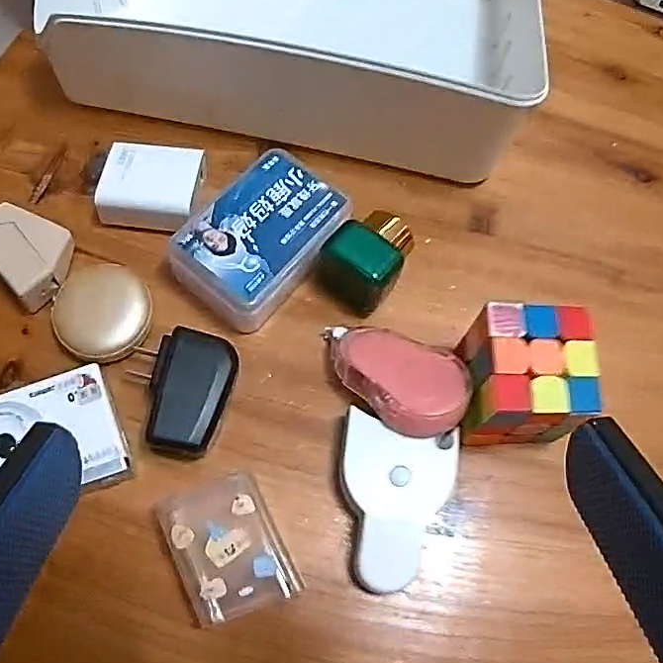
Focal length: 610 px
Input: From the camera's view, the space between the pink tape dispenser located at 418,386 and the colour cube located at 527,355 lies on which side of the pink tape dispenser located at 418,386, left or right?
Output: Right
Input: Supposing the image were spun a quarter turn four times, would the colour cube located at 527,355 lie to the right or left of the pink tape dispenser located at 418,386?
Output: Right
